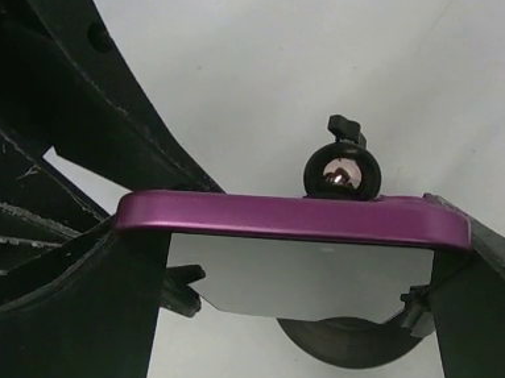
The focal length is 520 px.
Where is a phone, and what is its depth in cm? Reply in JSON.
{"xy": [294, 219], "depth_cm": 10.1}
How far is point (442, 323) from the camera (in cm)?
12.7
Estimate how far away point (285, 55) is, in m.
0.429
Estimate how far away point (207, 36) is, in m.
0.453
